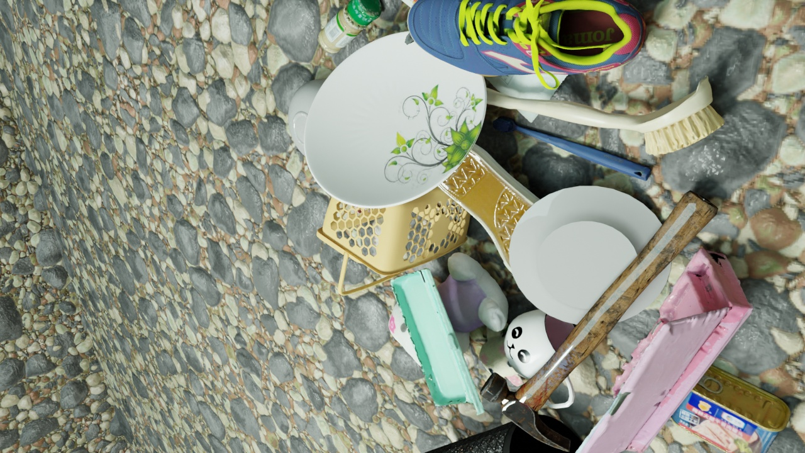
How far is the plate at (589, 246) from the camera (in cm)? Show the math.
Endpoints: (509, 265), (669, 265)
Real span ≈ 17.8 cm
Apparent span = 669 - 509 = 160 px
Focal length ≈ 580 px
Depth = focal length * real span / apparent span = 580 * 17.8 / 160 = 64.5 cm
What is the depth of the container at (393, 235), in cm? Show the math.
Endpoints: (333, 249), (457, 203)
Real span ≈ 17.3 cm
Apparent span = sqrt((457 - 333)^2 + (249 - 203)^2) = 132 px
Depth = focal length * real span / apparent span = 580 * 17.3 / 132 = 76.0 cm
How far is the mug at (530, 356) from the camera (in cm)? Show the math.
Endpoints: (548, 315), (549, 407)
Real span ≈ 11.4 cm
Apparent span = sqrt((549 - 548)^2 + (407 - 315)^2) = 92 px
Depth = focal length * real span / apparent span = 580 * 11.4 / 92 = 71.9 cm
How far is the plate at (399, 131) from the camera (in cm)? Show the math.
Endpoints: (319, 185), (481, 75)
Real span ≈ 22.9 cm
Apparent span = sqrt((481 - 319)^2 + (185 - 75)^2) = 196 px
Depth = focal length * real span / apparent span = 580 * 22.9 / 196 = 67.8 cm
